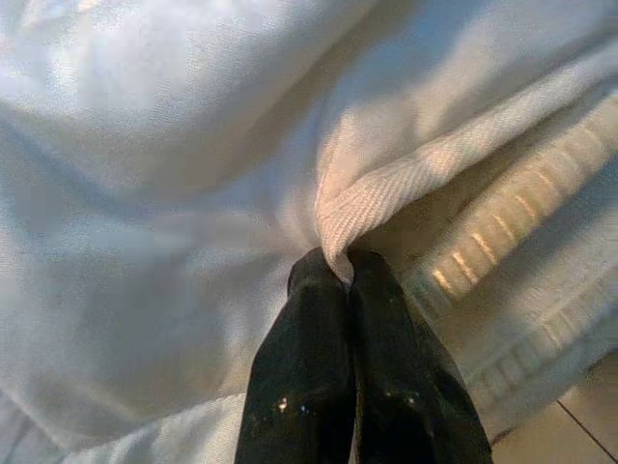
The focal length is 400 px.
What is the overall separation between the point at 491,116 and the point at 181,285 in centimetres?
7.7

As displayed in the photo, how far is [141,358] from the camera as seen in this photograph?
0.296 feet

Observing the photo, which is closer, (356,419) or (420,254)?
(356,419)

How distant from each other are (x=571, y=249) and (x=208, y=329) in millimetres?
91

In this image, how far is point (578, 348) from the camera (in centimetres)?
9.9

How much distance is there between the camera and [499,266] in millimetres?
98

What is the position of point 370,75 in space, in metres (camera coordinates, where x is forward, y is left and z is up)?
(0.081, -0.012, 0.033)

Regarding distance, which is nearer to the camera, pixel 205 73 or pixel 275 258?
pixel 205 73

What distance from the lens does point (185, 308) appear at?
9.1 centimetres

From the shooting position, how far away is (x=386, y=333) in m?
0.065

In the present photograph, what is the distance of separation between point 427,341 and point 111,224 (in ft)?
0.218

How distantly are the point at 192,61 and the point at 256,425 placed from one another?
6.0 centimetres

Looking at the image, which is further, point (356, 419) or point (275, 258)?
point (275, 258)

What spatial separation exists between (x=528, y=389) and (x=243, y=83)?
99 millimetres

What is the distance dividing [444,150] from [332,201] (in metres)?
0.025

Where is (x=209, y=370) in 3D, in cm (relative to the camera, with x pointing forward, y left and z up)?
(9.6, 2.5, -3.3)

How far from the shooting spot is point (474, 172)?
0.286 feet

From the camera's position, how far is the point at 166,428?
0.096m

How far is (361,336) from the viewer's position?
0.220 ft

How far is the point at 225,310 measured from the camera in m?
0.094

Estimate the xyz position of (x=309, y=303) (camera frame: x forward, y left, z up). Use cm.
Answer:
(7.0, 0.1, -1.2)
